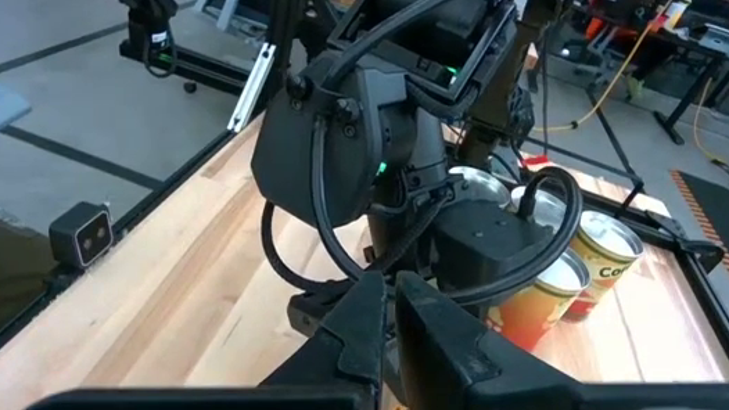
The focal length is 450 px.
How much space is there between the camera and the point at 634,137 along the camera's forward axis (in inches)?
146.98

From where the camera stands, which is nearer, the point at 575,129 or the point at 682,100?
the point at 575,129

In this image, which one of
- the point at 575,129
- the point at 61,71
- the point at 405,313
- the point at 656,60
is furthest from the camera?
the point at 656,60

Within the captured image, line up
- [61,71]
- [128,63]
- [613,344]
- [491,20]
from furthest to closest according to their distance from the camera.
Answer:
[128,63], [61,71], [613,344], [491,20]

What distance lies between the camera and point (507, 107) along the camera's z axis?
2.107ft

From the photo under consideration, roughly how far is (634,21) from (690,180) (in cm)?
133.5

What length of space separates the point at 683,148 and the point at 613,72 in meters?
0.881

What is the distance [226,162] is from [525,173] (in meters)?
0.481

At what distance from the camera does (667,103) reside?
4.168 m

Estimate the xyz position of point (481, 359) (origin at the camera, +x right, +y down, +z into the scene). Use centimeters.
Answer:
(1.7, 2.2, 6.4)

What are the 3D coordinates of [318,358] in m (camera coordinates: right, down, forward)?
(-0.007, 0.022, 0.065)

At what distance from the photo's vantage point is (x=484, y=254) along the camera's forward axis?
23.8 cm

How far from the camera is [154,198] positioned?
20.50 inches

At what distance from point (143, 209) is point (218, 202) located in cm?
8.4

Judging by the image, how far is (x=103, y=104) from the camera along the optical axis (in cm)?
225.3

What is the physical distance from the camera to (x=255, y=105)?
2.463 ft

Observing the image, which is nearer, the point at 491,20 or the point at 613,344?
the point at 491,20

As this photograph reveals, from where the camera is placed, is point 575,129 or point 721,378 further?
point 575,129

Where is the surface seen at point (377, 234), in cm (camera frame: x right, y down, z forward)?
(0.8, 1.9, 28.0)

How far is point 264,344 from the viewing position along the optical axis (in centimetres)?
40.8

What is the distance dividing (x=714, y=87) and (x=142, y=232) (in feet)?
16.451

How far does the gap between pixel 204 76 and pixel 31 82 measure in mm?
2034

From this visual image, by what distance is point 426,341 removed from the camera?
2.90 inches
